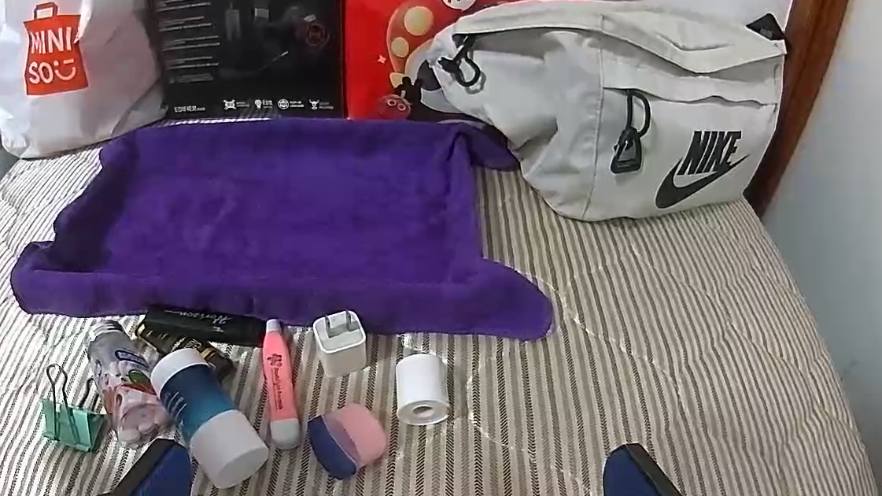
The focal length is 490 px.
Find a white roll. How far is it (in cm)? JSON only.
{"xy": [421, 375], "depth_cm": 25.9}
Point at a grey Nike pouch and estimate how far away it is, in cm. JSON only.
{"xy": [622, 109], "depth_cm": 31.1}
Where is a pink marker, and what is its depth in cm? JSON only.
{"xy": [277, 368], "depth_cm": 27.5}
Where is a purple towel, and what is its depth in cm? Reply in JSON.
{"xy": [290, 219], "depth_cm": 37.1}
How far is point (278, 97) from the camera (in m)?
0.47
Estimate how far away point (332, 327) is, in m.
0.28
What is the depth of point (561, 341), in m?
0.31
